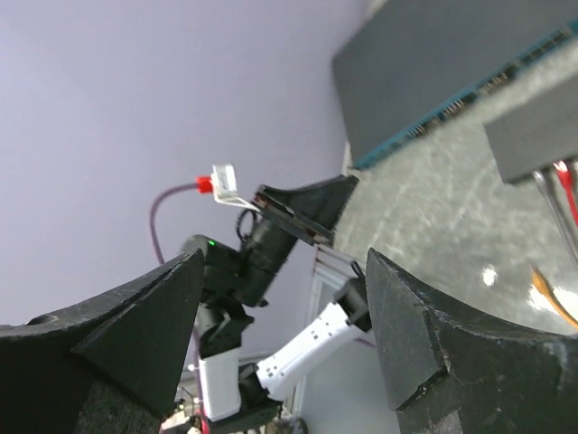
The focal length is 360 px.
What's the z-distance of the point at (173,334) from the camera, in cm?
The point at (173,334) sits about 11.3 centimetres away.
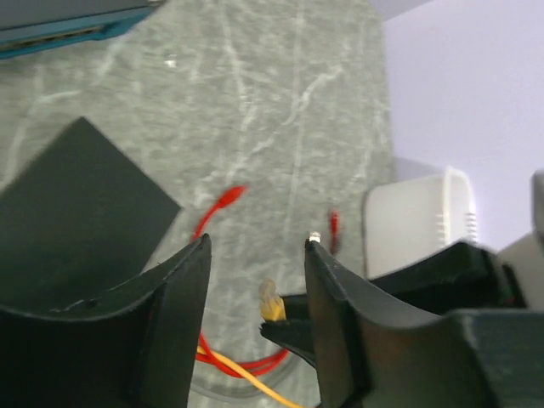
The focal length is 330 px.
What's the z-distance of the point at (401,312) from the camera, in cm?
The point at (401,312) sits about 7.2 centimetres away.
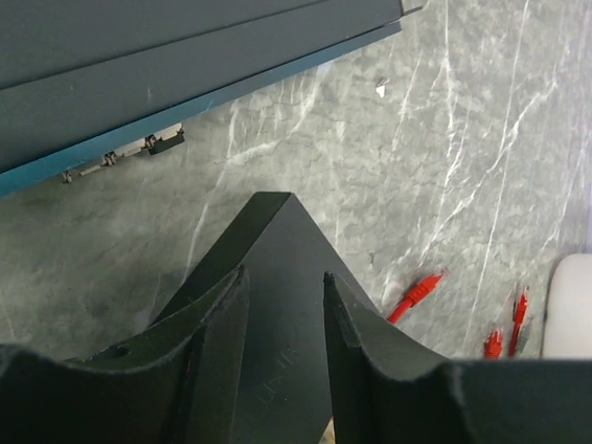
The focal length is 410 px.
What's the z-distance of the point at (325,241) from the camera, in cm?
The point at (325,241) sits about 19.0 centimetres away.
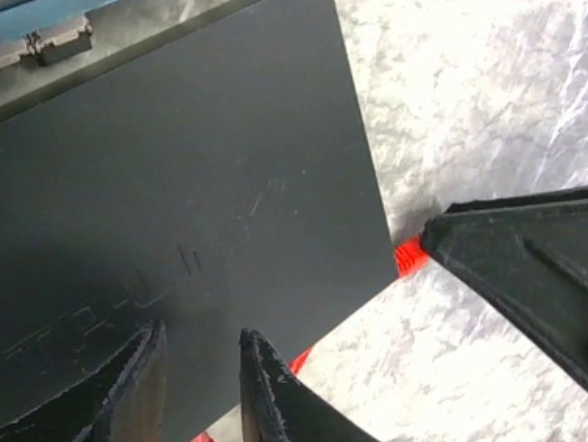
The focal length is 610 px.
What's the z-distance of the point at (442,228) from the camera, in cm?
The point at (442,228) sits about 22.2 centimetres away.
